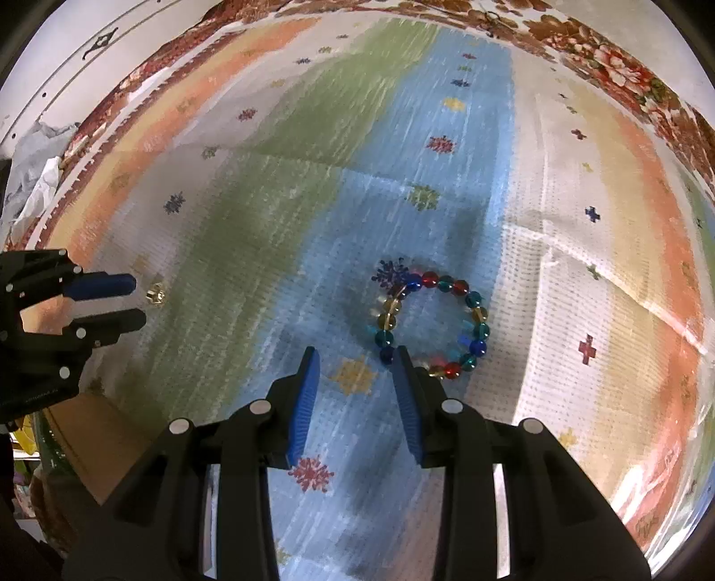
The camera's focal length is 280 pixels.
From the camera, how far is the spot at 412,334? Reply in plain English.
Answer:
5.6in from the camera.
How much distance separates the camera from the spot at 498,215? Reply in plain English.
Answer:
About 6.4in from the camera.
depth from camera for the spot at 459,361
Reply in plain English.
Answer:
It's roughly 5.3in from the lens.
i need the depth for the spot at 492,306
Reply in plain English.
Answer:
The spot at 492,306 sits about 5.7in away.
Can you tell if the spot at 200,348 is closer to the camera than the spot at 185,182? Answer yes or no.
Answer:
Yes.
Estimate the distance from the camera to the spot at 320,502. Reply in plain English.
Answer:
Roughly 4.4in.
The spot at 459,361 is how far from the spot at 412,334? Reply in plain English.
Answer:
Somewhere around 1.2in.
